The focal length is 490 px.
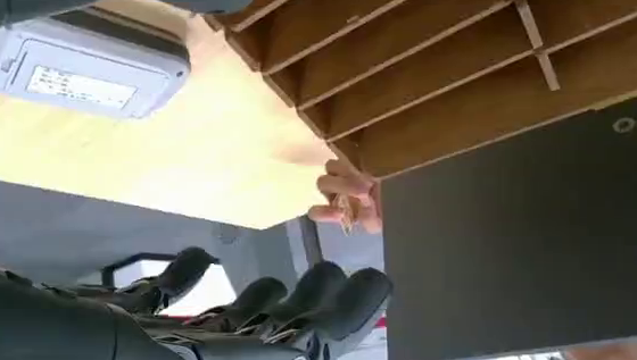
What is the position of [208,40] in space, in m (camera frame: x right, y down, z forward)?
(-0.076, -0.096, 0.337)

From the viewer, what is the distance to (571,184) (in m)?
0.296

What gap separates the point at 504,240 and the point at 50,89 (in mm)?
304

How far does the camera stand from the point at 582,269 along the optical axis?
269 mm

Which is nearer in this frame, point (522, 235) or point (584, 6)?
point (584, 6)

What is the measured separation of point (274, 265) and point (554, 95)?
4.930ft

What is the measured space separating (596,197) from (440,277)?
0.315ft

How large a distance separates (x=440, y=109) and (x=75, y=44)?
211 mm

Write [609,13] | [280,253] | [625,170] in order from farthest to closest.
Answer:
[280,253] > [625,170] > [609,13]

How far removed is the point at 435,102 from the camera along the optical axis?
24.8 cm

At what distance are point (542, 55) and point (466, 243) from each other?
13.8cm

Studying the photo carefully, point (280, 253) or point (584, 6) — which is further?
point (280, 253)

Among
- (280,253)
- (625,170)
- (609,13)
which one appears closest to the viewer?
(609,13)

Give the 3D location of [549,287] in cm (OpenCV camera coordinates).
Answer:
(12.3, 5.8, 27.3)

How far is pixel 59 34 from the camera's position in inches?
10.75

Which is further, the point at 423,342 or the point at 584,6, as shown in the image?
the point at 423,342

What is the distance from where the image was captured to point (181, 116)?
1.404 ft

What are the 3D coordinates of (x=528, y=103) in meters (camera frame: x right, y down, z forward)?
(0.091, -0.033, 0.227)

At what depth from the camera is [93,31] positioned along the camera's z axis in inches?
11.26

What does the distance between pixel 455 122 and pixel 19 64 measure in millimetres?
255

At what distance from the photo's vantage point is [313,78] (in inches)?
9.15

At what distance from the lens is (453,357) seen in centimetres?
27.9

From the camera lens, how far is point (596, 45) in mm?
217
